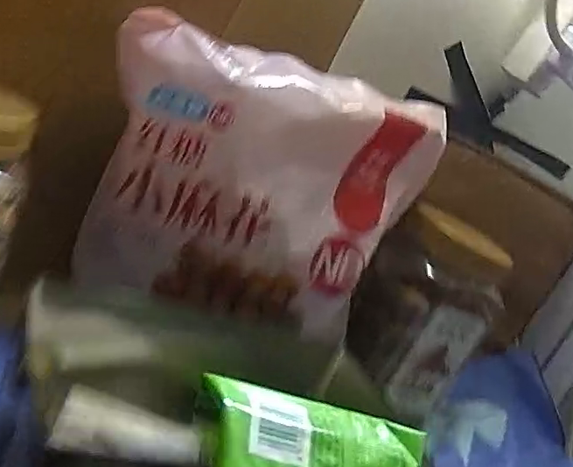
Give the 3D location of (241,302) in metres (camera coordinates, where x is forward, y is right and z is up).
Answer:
(0.414, -0.029, -0.044)

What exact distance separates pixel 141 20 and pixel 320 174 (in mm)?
150

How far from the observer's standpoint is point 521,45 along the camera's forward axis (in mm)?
502

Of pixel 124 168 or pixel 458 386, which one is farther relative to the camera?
pixel 458 386

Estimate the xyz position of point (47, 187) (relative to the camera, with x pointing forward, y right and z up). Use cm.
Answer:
(40.5, -15.3, 3.5)

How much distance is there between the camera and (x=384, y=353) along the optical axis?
487mm

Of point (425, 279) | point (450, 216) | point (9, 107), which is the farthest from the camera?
point (450, 216)

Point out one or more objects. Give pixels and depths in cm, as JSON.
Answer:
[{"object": "tall pink-white snack bag", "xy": [256, 178], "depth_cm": 39.7}, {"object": "dark open box", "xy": [126, 345], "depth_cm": 29.5}]

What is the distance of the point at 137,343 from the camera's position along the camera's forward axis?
0.991 ft

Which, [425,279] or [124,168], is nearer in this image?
[124,168]

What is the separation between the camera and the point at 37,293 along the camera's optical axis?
0.31m

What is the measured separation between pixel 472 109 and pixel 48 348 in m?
0.41

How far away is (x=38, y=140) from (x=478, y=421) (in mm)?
429

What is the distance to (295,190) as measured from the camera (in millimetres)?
413

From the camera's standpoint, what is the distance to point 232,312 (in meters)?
0.41

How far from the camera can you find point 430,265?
47.7 cm

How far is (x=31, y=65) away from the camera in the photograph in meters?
0.37

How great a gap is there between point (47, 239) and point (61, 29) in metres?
0.14
